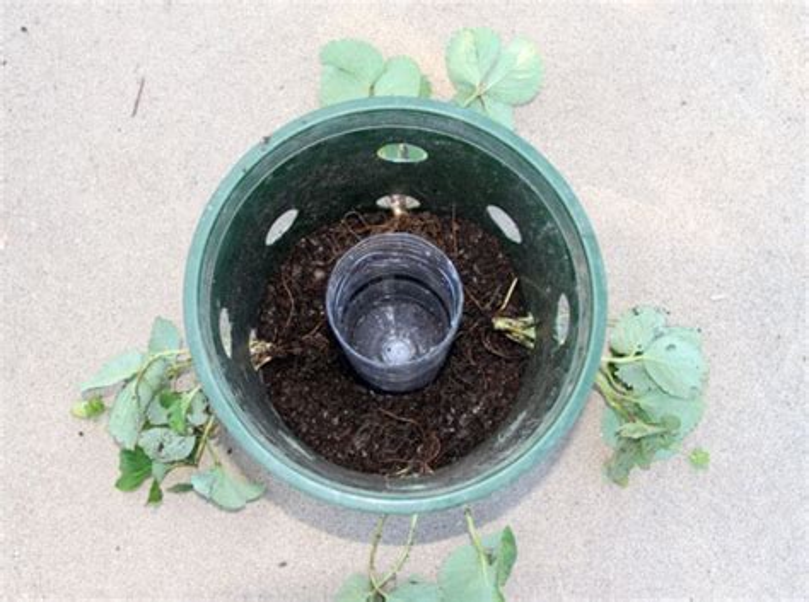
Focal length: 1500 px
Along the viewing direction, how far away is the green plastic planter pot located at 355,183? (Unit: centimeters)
Looks like 121.1cm.
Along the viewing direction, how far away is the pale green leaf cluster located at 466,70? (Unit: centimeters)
Looks like 130.1cm.
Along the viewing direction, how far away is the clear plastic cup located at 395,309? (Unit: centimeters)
Looks like 127.5cm.
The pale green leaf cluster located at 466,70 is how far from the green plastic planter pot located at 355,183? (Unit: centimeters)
Best guess: 16.7cm.
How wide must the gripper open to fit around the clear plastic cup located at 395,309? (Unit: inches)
Maybe 4.5in.
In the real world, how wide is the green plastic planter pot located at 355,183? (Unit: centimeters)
31.4cm wide.
